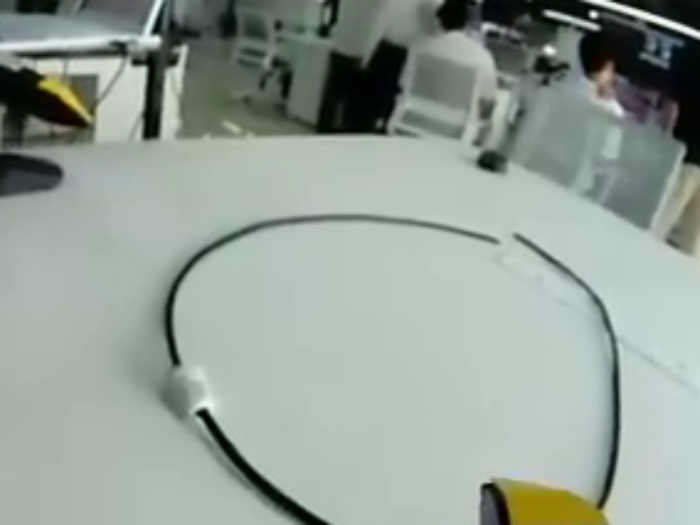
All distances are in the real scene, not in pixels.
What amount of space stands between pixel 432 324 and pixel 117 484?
0.956 ft

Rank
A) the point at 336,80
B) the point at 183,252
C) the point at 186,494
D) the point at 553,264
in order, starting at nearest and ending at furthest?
the point at 186,494 → the point at 183,252 → the point at 553,264 → the point at 336,80

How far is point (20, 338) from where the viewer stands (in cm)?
27.7

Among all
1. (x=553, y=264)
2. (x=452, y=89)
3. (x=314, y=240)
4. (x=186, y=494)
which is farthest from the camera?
(x=452, y=89)

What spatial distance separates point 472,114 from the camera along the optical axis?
2.836m

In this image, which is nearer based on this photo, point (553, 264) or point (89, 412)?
point (89, 412)

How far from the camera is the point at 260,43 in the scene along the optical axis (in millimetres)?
4777

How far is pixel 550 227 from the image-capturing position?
0.808 meters

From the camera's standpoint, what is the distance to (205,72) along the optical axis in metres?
4.850

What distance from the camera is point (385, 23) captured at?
2.983 metres

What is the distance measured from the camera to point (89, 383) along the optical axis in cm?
26.6

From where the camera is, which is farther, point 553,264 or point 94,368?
point 553,264

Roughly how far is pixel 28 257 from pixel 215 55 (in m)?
5.123

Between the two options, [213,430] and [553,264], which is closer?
[213,430]

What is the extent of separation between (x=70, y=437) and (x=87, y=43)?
1.689 feet

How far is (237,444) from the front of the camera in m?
0.264

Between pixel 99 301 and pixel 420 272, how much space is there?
0.310 m

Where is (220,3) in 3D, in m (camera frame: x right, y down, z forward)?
(-1.243, -2.749, 4.937)

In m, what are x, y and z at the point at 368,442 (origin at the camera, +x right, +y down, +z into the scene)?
(0.015, 0.104, 0.295)

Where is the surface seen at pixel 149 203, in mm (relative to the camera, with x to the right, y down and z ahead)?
(-204, -61, 505)

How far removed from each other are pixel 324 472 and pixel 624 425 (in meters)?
0.267

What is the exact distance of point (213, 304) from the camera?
37.8 cm

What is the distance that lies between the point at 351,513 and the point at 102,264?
272mm
